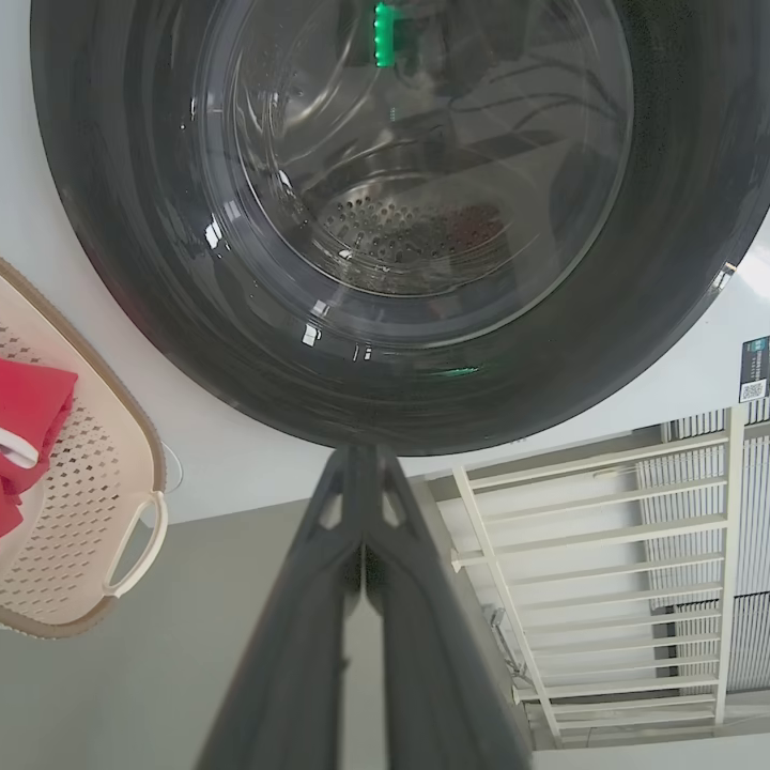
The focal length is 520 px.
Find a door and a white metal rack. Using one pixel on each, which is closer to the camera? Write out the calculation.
Door: at (125, 266), depth ≈ 40.3 cm
White metal rack: at (597, 555), depth ≈ 191.4 cm
Depths: 40.3 < 191.4
Closer to the camera: door
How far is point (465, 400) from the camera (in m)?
0.45
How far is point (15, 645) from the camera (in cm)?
49.0
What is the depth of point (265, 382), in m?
0.46
